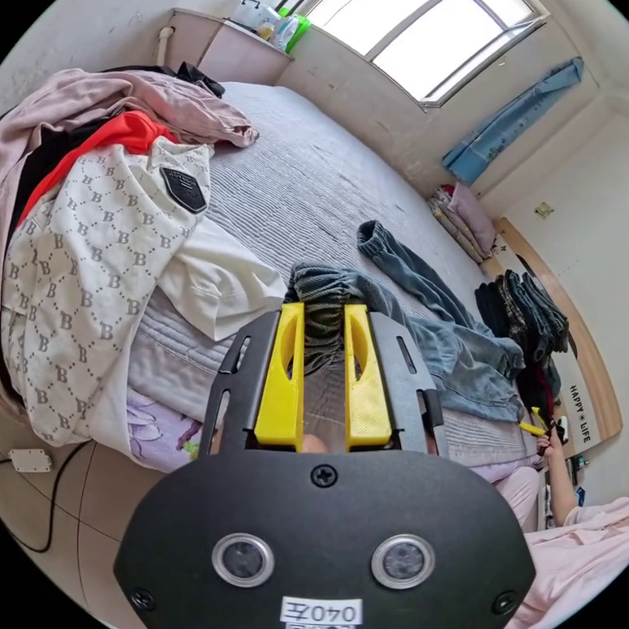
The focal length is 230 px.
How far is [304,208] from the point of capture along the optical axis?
0.532 metres

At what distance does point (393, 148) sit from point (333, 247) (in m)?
2.227

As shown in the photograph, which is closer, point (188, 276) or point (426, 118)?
point (188, 276)

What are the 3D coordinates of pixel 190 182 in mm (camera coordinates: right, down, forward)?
(-192, -196, 283)

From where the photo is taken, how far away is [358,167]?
1.124 m

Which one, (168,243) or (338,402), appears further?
(338,402)

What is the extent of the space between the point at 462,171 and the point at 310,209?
231.0 centimetres

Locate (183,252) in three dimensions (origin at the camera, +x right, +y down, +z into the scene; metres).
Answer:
(-0.164, -0.074, 0.252)

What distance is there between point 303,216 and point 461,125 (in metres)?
2.471

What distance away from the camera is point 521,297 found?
0.989 metres

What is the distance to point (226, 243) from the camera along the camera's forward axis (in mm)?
304

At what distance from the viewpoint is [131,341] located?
0.195 metres

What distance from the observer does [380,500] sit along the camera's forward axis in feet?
0.142

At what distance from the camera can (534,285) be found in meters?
0.971

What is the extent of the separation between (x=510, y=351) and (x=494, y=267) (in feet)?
5.322

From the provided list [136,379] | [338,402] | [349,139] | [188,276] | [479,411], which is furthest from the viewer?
[349,139]

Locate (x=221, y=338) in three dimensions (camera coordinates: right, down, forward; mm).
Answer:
(-111, 30, 260)

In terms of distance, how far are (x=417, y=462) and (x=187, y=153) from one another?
504 millimetres

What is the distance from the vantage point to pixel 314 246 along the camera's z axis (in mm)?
469

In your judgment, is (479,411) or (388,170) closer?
(479,411)

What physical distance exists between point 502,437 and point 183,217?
108.5 cm

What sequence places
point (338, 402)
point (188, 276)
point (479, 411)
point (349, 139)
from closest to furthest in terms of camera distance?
1. point (188, 276)
2. point (338, 402)
3. point (479, 411)
4. point (349, 139)

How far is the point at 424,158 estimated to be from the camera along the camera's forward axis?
1.894 metres
